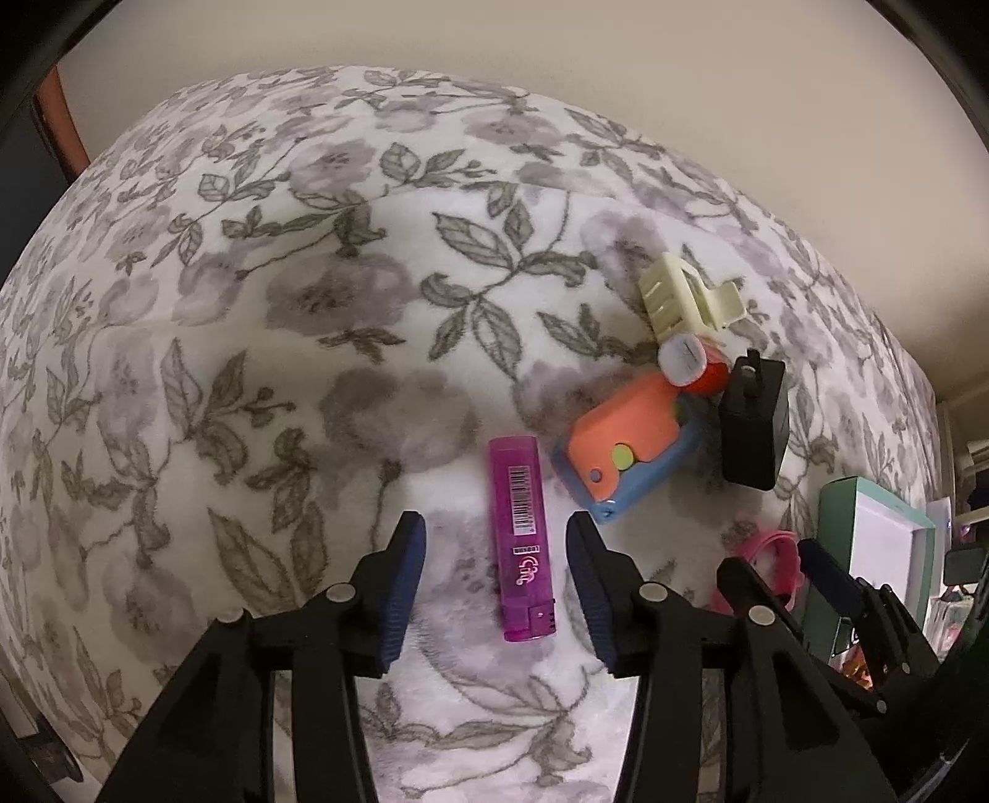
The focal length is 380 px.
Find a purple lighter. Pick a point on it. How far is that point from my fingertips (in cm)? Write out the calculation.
Where the fingertips would meet: pixel (492, 523), depth: about 13.1 cm
Purple lighter: pixel (526, 617), depth: about 12.9 cm
Ahead = object depth - fingertip depth = 12.9 - 13.1 = -0.2 cm
Right of the fingertips: about 1.3 cm
Down from the fingertips: about 3.7 cm
Distance = sqrt(ahead^2 + right^2 + down^2) = sqrt((-0.2)^2 + 1.3^2 + 3.7^2) = 3.9 cm
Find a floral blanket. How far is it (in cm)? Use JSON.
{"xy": [276, 324], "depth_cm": 15.6}
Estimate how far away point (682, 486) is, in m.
0.161
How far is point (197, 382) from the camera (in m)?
0.139
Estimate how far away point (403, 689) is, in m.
0.121
